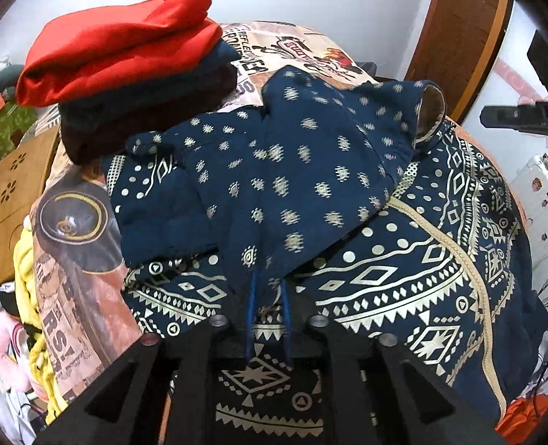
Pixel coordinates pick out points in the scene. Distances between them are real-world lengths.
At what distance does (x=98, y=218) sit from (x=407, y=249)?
0.934 feet

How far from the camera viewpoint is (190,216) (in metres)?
0.18

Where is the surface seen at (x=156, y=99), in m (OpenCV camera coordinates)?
(-0.142, -0.150, 0.216)

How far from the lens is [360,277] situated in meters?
0.13

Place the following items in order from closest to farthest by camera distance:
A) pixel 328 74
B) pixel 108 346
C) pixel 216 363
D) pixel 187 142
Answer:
1. pixel 216 363
2. pixel 108 346
3. pixel 187 142
4. pixel 328 74

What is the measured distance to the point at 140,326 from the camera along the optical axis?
0.501 ft

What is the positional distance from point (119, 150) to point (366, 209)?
276 mm

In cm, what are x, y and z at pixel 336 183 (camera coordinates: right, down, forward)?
(4.0, -2.5, 13.9)

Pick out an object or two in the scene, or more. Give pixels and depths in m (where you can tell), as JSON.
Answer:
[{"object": "garment", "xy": [342, 212], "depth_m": 0.132}, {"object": "wooden board", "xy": [16, 190]}]

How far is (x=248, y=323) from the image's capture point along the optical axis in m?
0.08

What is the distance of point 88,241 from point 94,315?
0.256ft

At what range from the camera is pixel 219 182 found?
0.18 meters

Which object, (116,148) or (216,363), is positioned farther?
(116,148)

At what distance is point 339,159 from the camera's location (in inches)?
5.76

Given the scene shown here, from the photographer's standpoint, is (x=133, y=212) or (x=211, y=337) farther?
(x=133, y=212)

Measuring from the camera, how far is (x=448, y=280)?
0.11 metres

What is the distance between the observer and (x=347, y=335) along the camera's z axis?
2.70 inches

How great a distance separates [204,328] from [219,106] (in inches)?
11.66
